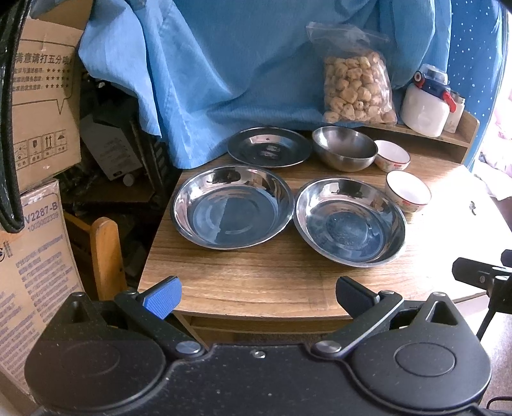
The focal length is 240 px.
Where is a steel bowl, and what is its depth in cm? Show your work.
Position in the image: (233, 207)
Edge pixels: (170, 215), (293, 198)
Span in pixels = sqrt((293 - 170)**2 + (215 - 198)**2) = 124 px
Real span ~ 17.0 cm
Distance from the camera = focal length * real span / span in pixels = 240 * 17.0 / 124 = 32.9 cm
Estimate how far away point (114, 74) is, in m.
0.192
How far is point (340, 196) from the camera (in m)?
0.362
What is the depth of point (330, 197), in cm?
36.0
